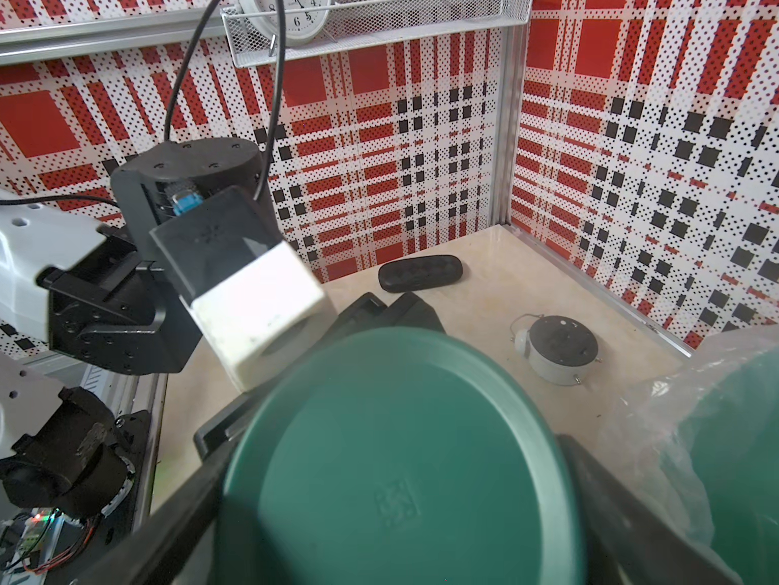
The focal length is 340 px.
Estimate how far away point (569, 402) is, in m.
0.459
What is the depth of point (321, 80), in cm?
56.9
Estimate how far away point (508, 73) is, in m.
0.670
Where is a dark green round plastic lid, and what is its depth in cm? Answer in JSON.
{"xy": [398, 475], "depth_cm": 8.0}
